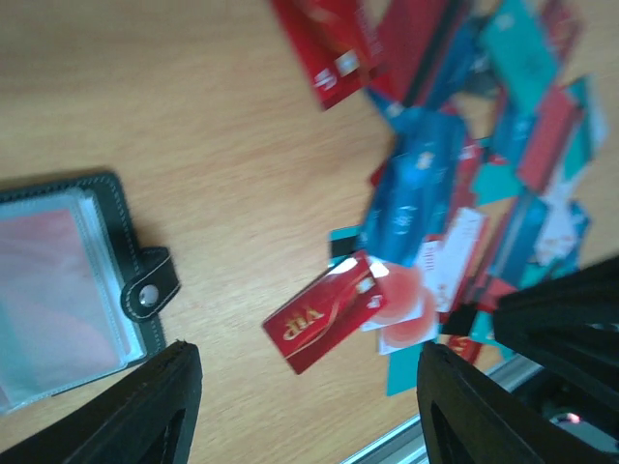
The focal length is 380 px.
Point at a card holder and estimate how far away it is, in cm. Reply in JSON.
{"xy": [84, 294], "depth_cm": 17.9}
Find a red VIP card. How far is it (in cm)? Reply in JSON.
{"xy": [325, 313], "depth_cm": 26.0}
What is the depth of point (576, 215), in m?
0.382
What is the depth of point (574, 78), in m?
0.328
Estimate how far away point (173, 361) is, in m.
0.083
